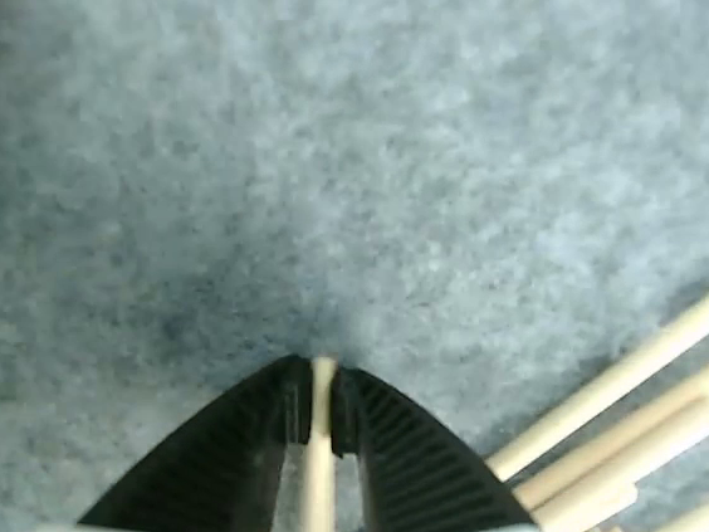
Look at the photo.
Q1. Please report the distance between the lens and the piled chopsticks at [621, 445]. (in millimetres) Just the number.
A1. 118

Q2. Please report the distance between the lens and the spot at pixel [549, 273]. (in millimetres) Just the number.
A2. 106

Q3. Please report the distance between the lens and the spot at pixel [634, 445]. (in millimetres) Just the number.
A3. 117

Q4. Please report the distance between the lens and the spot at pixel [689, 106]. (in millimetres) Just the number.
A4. 94

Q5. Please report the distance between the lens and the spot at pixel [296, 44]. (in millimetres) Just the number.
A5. 91

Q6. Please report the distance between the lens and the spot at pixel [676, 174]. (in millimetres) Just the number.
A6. 99

